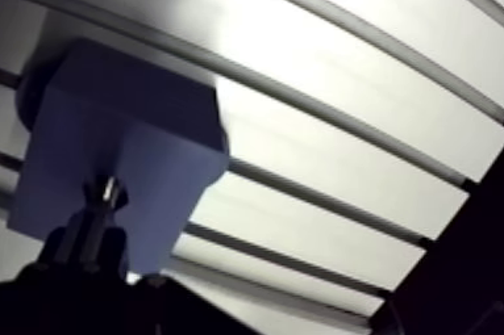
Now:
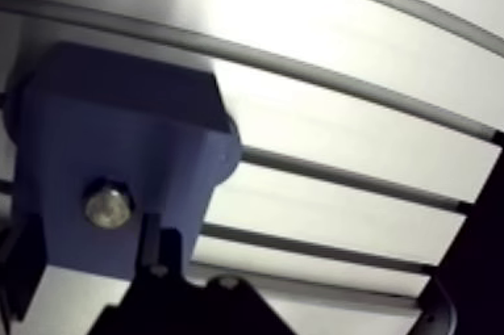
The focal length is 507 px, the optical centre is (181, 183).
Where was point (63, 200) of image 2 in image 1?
[65, 187]
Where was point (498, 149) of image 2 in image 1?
[465, 194]
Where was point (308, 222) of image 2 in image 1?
[279, 234]
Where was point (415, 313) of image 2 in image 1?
[365, 331]
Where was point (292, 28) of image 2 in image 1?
[293, 58]
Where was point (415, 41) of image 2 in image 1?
[404, 87]
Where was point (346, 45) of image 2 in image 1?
[340, 81]
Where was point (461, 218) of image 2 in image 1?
[421, 252]
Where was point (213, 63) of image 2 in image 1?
[216, 79]
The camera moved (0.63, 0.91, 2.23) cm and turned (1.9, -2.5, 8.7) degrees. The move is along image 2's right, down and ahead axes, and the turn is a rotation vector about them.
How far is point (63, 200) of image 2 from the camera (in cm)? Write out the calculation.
In image 1: (65, 187)
Lens distortion: small
Without the rotation = (65, 187) rotated by (-1.9, 2.5, -8.7) degrees = (91, 219)
Disparity in x = 91 - 63 = 28 px
Pixels from centre = 91 - 181 = -90 px
Depth = (focal length * move right - pixels from centre * move ahead) / disparity = (507 * 0.63 - (-90) * 2.23) / 28 = (319.41 - (-200.7)) / 28 = 520.11 / 28 = 18.6 cm
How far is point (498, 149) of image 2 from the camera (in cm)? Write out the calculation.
In image 1: (465, 194)
Lens distortion: too large to triangulate
Estimated depth: about 26.0 cm
